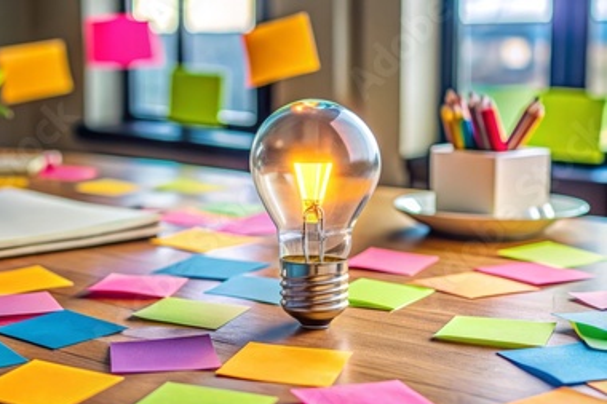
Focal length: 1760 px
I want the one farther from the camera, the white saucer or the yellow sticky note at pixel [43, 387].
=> The white saucer
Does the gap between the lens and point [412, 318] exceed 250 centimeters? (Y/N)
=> N
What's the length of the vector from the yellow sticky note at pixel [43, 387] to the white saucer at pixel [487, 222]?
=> 44.9 centimeters
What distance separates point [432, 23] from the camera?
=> 192.0 centimeters
